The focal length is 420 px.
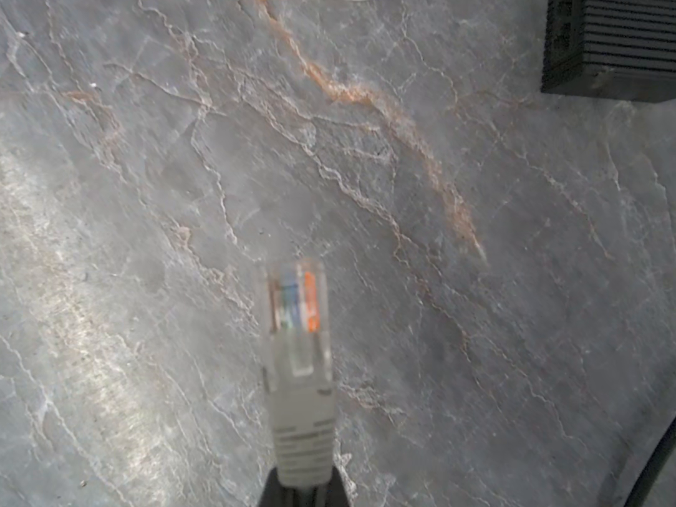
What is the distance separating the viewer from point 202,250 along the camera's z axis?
7.27 inches

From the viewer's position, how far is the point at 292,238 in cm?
19.3

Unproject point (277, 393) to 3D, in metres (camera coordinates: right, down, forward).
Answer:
(-0.012, 0.024, 0.078)

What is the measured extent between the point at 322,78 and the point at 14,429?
0.657 ft

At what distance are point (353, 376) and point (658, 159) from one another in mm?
187

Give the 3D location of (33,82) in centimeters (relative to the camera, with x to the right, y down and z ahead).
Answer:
(-12.9, -6.8, 16.6)

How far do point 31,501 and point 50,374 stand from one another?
54 millimetres

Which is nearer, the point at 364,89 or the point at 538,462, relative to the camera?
the point at 364,89

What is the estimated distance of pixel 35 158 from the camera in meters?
0.168

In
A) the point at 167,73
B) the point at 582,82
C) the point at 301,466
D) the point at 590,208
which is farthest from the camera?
the point at 590,208

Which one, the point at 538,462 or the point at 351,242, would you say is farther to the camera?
the point at 538,462

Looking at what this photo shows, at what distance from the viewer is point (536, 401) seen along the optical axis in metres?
0.224

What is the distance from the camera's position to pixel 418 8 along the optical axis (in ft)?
0.655

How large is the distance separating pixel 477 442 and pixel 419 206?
114 millimetres

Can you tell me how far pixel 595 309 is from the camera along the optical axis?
22.8cm

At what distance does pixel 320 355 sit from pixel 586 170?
20.1 centimetres

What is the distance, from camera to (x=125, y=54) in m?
0.173

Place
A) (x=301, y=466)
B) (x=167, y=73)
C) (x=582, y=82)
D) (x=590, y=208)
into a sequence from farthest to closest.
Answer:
(x=590, y=208), (x=582, y=82), (x=167, y=73), (x=301, y=466)

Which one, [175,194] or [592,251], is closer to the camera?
[175,194]

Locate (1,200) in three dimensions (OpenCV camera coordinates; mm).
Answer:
(-144, -21, 166)

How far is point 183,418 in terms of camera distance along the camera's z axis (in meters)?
0.187

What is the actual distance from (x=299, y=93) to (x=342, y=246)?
0.068 meters

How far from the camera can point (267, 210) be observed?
0.190 metres
